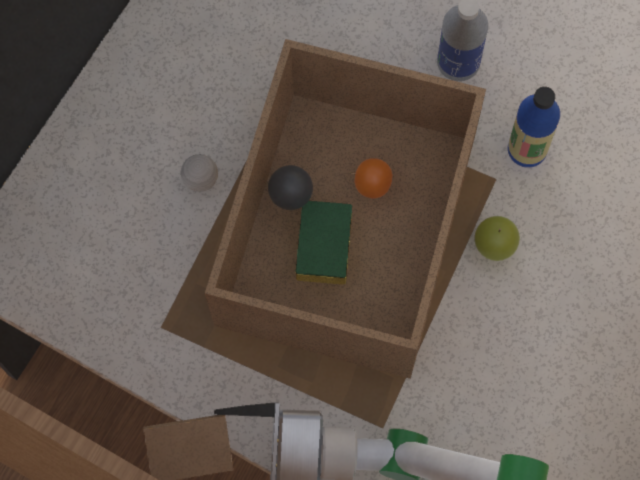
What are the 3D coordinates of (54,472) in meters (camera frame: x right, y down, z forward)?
(-0.380, 0.333, 2.115)

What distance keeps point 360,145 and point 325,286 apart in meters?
0.233

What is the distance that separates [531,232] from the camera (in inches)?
87.80

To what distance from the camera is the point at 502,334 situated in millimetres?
2180

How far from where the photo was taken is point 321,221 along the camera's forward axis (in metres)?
2.190

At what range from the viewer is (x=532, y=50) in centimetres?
232.7

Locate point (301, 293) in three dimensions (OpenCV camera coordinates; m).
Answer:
(-0.028, 0.080, 2.197)

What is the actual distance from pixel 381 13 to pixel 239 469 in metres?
0.919

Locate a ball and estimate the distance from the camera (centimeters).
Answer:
(290, 187), 214.8 centimeters

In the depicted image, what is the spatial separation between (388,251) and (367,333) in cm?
24.2

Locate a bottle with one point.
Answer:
(462,41)

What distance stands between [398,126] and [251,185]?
0.962 ft

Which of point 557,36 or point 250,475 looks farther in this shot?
point 250,475

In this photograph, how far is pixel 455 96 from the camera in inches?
84.38

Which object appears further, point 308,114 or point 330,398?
point 308,114

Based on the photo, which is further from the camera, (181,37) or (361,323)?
(181,37)

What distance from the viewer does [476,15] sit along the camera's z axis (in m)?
2.153

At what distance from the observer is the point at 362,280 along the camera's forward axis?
7.226 feet

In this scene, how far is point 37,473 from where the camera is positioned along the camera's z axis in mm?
2400
